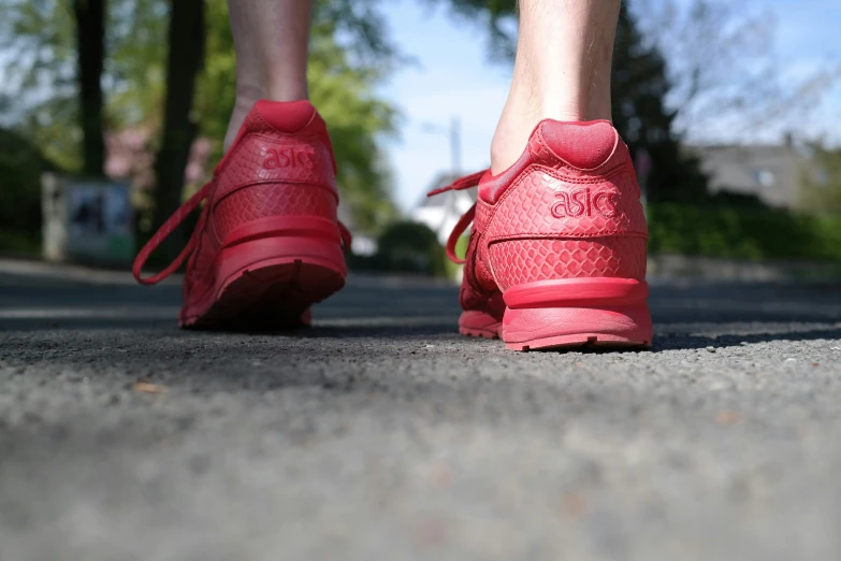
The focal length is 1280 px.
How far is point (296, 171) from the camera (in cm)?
73.3
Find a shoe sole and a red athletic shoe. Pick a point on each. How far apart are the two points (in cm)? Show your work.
Shoe sole: at (570, 315), depth: about 63.5 cm
Red athletic shoe: at (556, 244), depth: about 64.9 cm
Gap across the image: about 3.6 cm
Depth gap = 64.9 - 63.5 = 1.4 cm
Distance = sqrt(gap across the image^2 + depth gap^2) = sqrt(3.6^2 + 1.4^2) = 3.9 cm
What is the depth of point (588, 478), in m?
0.425
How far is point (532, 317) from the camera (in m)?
0.643
